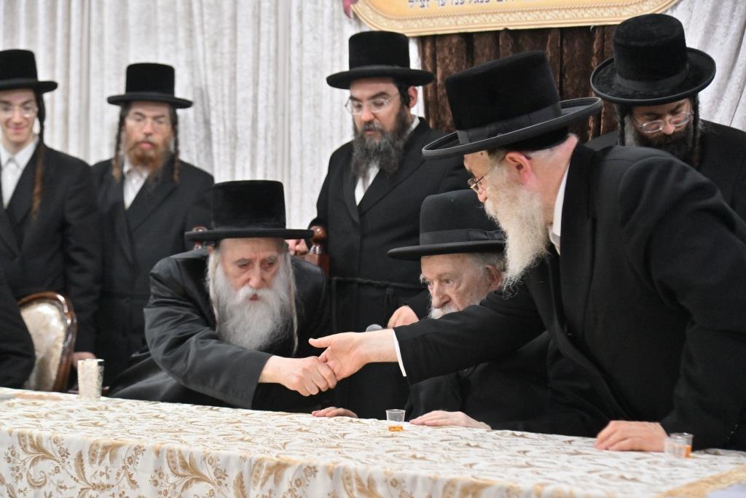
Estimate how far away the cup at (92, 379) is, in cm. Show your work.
Endpoints: (90, 358), (90, 399)
Physical span ≈ 11.2 cm
Span in pixels = 399 - 358 = 41 px
Focal length ≈ 1370 px
Depth = focal length × physical span / span in pixels = 1370 × 11.2 / 41 = 374.2 cm
